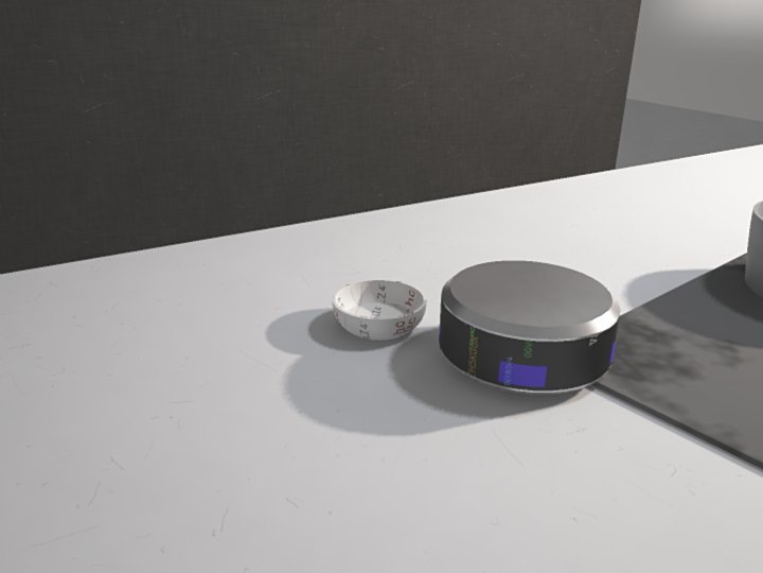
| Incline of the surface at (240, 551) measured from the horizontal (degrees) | 0 |
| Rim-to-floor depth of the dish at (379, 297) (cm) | 1.3 |
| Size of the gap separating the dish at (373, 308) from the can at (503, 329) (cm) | 1.2 |
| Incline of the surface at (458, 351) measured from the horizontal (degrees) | 90 |
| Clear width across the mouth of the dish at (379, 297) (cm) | 4.8 |
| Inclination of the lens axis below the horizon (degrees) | 24 |
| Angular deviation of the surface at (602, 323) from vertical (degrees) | 45 |
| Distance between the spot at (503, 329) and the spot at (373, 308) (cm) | 10.6 |
